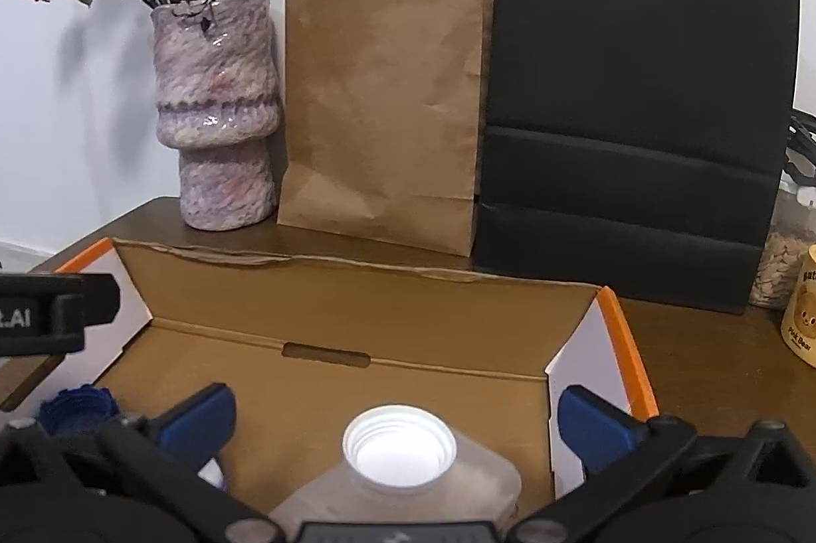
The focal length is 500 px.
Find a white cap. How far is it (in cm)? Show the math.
Position in the image: (398, 447)
Opposite edges: (343, 448), (456, 448)
Apparent span = 456 - 343 = 113 px
Actual span ~ 4.2 cm
Depth = focal length * actual span / apparent span = 500 * 4.2 / 113 = 18.6 cm
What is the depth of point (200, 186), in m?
0.485
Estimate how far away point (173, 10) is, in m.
0.378
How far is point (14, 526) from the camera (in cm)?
4.4
